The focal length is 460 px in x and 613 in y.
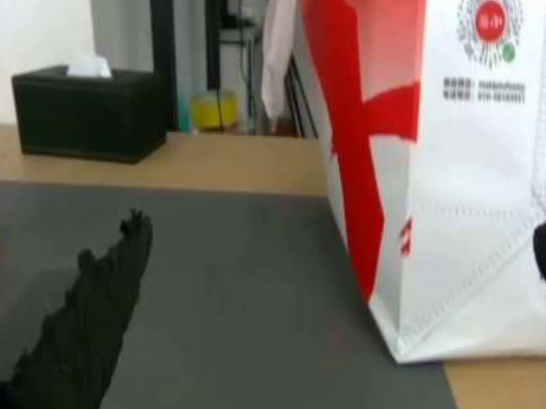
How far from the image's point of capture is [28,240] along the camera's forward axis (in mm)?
517

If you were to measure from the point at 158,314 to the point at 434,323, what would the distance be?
24.1 cm

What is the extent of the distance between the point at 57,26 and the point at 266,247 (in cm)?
60.8

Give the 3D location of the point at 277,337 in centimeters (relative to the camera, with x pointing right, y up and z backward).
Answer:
(0.4, -8.9, -40.0)

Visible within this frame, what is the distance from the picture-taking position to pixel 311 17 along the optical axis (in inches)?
15.30

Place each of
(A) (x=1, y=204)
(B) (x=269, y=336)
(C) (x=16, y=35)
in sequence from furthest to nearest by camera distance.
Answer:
1. (C) (x=16, y=35)
2. (A) (x=1, y=204)
3. (B) (x=269, y=336)

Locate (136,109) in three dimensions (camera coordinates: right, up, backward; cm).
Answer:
(-21.4, 11.1, -73.6)

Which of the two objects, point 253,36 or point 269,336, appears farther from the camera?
point 253,36

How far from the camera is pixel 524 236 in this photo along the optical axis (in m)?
0.33

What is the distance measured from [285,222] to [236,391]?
0.872 feet

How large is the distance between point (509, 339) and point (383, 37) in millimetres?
205

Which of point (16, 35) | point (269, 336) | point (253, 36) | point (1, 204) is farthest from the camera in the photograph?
point (253, 36)

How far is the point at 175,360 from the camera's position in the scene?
14.60 inches

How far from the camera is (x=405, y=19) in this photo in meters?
0.31

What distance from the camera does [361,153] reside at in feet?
1.16

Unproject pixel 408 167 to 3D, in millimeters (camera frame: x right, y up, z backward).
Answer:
(98, 20, -322)

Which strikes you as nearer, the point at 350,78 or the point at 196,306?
the point at 350,78

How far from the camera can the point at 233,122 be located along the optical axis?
3.883 ft

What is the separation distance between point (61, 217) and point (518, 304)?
0.51 meters

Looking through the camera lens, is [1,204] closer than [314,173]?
Yes

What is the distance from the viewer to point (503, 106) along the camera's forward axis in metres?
0.31

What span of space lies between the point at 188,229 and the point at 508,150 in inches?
14.42

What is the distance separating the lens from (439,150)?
1.041 ft
